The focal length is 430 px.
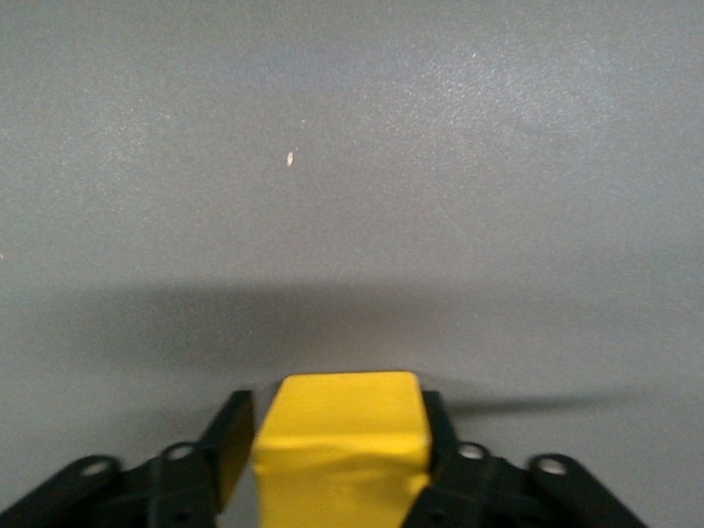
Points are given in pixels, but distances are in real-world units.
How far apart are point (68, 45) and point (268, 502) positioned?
0.165 m

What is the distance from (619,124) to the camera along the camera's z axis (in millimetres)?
148

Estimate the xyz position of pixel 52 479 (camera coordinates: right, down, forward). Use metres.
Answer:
(-0.073, 0.052, 0.102)

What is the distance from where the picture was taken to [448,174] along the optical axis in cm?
15.1

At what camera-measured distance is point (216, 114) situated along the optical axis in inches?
5.91

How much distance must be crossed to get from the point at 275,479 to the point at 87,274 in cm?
10.5

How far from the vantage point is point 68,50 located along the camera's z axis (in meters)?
0.148

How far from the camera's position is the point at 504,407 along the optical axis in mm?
161

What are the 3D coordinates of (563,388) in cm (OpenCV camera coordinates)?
(7.9, 4.6, 15.9)

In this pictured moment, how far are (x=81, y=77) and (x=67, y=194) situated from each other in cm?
4.2

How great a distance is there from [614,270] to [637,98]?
0.060 metres

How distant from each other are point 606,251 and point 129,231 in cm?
17.4

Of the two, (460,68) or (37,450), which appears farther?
(37,450)

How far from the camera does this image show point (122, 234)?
6.14 inches

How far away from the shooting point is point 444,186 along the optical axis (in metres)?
0.151

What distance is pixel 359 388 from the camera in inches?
5.62

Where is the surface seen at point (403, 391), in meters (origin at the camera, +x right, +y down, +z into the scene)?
(0.016, 0.041, 0.141)

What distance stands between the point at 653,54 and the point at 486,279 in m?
0.096

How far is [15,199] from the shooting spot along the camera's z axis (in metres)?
0.155

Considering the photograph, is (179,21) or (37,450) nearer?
(179,21)
